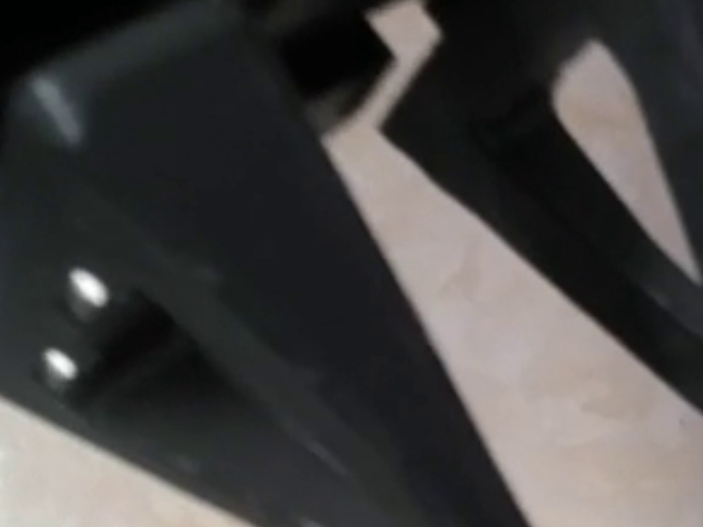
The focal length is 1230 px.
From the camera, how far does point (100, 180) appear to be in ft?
0.316

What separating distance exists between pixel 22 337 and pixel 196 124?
0.133 ft

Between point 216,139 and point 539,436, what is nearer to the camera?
point 216,139

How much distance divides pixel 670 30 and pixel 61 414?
8.3 cm

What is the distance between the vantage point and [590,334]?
1.241ft

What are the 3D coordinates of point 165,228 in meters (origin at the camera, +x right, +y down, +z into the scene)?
(-0.015, -0.003, 0.099)

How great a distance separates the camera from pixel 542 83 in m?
0.163

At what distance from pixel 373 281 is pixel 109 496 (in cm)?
26.9

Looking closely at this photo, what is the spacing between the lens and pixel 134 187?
0.098 m

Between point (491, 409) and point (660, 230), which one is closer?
point (491, 409)

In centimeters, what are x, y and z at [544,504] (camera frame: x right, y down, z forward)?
(5.6, 7.0, 35.3)

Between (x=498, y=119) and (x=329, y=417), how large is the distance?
7.4 centimetres

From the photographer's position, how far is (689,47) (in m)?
0.137

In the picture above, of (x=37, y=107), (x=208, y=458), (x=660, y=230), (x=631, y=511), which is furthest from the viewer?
(x=660, y=230)

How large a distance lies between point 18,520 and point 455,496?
0.273 metres

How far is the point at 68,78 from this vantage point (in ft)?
0.314

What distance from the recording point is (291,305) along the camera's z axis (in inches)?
4.12

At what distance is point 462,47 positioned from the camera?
16.8 centimetres

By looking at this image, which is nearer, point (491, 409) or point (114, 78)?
point (114, 78)

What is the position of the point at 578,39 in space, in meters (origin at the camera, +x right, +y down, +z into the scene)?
(0.028, -0.028, 0.152)

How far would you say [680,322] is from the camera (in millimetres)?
157

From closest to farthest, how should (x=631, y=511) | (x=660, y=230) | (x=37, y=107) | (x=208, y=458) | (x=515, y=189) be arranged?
(x=37, y=107), (x=208, y=458), (x=515, y=189), (x=631, y=511), (x=660, y=230)

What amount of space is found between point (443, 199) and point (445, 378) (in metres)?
0.291
